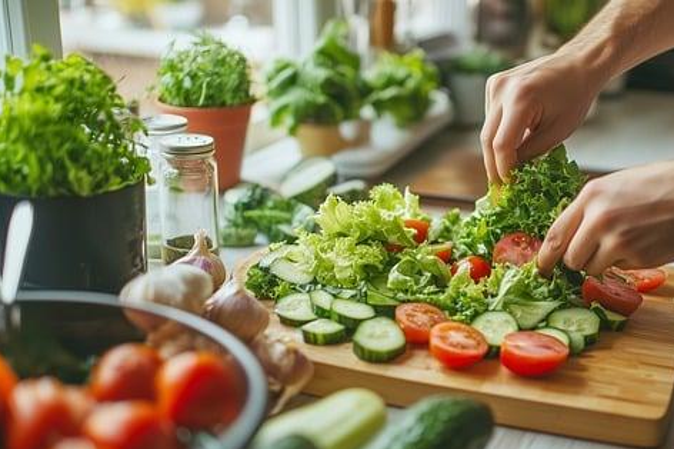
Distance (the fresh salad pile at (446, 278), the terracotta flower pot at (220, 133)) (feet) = 1.4
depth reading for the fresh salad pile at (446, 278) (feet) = 5.0
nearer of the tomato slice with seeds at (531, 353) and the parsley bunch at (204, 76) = tomato slice with seeds
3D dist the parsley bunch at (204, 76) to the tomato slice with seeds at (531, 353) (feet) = 2.0
